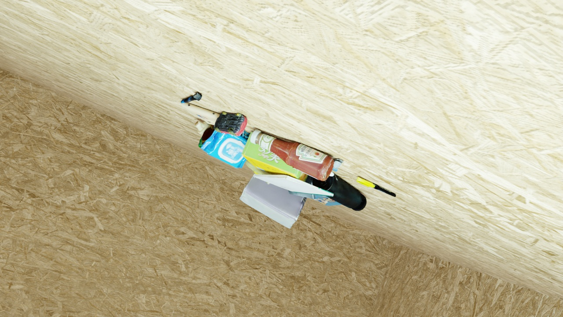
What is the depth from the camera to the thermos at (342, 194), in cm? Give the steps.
Edges: (312, 178), (359, 210)
Physical size across the line of sight ≈ 17.3 cm
Apparent size = √((359 − 312)² + (210 − 178)²) = 57 px
Focal length ≈ 400 px
Distance from the camera = focal length × physical size / apparent size = 400 × 17.3 / 57 = 121.4 cm
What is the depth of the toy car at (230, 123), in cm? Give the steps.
Edges: (216, 119), (246, 126)
Physical size across the line of sight ≈ 6.9 cm
Apparent size = √((246 − 216)² + (126 − 119)²) = 31 px
Distance from the camera = focal length × physical size / apparent size = 400 × 6.9 / 31 = 89.0 cm
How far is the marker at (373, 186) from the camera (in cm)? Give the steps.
Edges: (356, 178), (396, 196)
Physical size across the line of sight ≈ 11.2 cm
Apparent size = √((396 − 356)² + (196 − 178)²) = 44 px
Distance from the camera = focal length × physical size / apparent size = 400 × 11.2 / 44 = 101.8 cm
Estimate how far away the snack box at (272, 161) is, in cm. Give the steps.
Edges: (244, 148), (307, 176)
Physical size across the line of sight ≈ 18.8 cm
Apparent size = √((307 − 244)² + (176 − 148)²) = 69 px
Distance from the camera = focal length × physical size / apparent size = 400 × 18.8 / 69 = 109.0 cm
